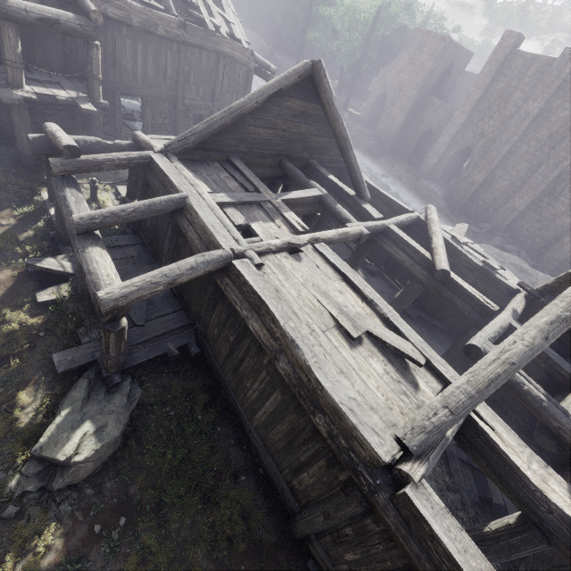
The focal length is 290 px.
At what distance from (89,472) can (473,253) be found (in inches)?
511

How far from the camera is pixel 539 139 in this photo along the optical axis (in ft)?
76.1

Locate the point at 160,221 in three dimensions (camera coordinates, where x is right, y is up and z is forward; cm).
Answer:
(-369, 188, 841)

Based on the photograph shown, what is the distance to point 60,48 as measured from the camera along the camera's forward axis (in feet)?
35.7

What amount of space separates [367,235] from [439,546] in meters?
7.30

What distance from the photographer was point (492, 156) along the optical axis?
2564 cm

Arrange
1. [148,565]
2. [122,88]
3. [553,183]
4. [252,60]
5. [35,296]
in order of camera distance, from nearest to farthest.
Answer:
[148,565]
[35,296]
[122,88]
[252,60]
[553,183]

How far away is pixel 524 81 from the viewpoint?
23.3 meters

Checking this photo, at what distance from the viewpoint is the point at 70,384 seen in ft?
21.0

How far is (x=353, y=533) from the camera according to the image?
186 inches

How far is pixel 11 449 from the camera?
5312 mm

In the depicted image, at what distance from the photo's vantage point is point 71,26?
360 inches

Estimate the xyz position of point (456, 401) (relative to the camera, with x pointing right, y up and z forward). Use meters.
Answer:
(2.60, -1.77, 4.34)

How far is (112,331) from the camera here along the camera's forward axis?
5.45 metres

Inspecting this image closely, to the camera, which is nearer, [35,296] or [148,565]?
[148,565]

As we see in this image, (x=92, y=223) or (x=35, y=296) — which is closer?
(x=92, y=223)

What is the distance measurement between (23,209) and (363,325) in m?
10.9

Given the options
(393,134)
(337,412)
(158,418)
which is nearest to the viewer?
(337,412)

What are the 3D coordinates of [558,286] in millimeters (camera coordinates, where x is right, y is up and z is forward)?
(6866, -34, 7168)

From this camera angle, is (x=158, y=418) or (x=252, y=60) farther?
(x=252, y=60)

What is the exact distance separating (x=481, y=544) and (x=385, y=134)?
1446 inches

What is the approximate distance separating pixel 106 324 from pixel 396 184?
30.9 m

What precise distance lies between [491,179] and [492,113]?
564 cm
